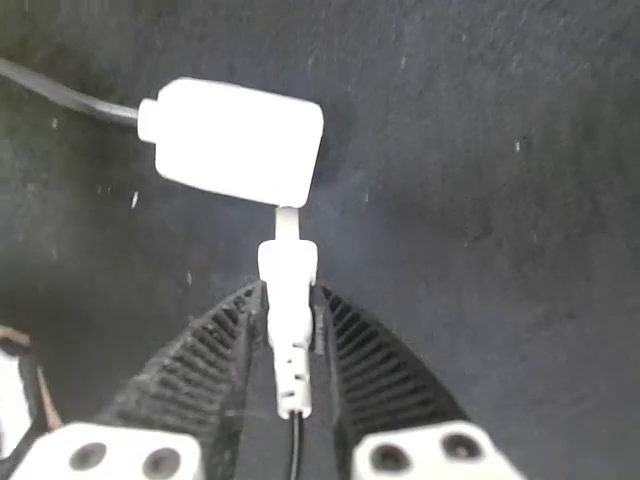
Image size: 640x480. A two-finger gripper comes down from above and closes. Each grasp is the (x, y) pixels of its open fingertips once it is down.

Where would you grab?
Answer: [[227, 206], [242, 42]]

